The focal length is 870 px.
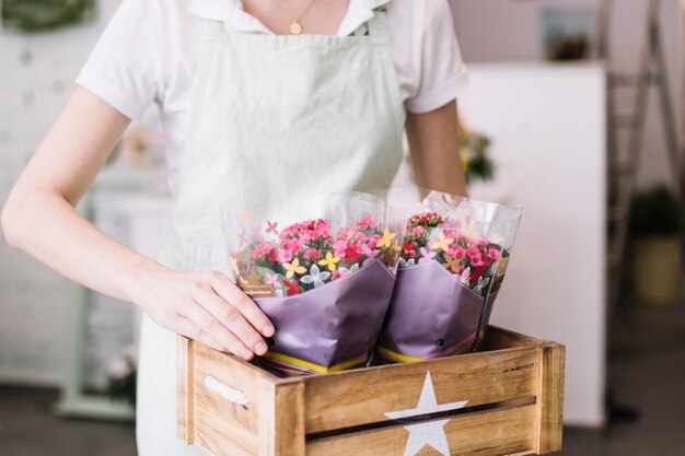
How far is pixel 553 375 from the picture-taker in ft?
3.54

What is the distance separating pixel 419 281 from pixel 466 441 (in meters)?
0.20

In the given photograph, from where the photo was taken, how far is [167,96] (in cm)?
131

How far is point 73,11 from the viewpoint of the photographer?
4410 millimetres

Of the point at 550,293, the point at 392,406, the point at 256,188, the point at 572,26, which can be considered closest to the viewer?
the point at 392,406

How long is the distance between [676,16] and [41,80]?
18.0 feet

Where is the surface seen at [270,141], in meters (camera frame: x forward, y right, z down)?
(1.31, -0.11, -0.13)

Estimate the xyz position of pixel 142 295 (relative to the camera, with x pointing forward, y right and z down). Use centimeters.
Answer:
(106, -24, 8)

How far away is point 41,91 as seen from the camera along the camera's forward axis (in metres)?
4.45

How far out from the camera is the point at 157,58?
128cm

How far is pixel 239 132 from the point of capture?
1.30 metres

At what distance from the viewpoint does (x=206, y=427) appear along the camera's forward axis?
1073 mm

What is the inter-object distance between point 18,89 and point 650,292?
554cm

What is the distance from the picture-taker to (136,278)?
107 centimetres

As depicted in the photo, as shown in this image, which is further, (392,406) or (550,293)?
(550,293)

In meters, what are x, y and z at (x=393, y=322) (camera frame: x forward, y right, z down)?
(1.05, 0.06, 0.11)

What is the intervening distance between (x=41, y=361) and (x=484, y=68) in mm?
2763

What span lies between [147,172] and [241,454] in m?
3.53

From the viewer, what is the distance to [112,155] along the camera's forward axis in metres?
4.43

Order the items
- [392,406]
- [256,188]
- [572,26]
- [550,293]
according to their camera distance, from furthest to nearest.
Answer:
[572,26] → [550,293] → [256,188] → [392,406]

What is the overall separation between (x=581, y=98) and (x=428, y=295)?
330cm

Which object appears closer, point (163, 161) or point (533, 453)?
point (533, 453)
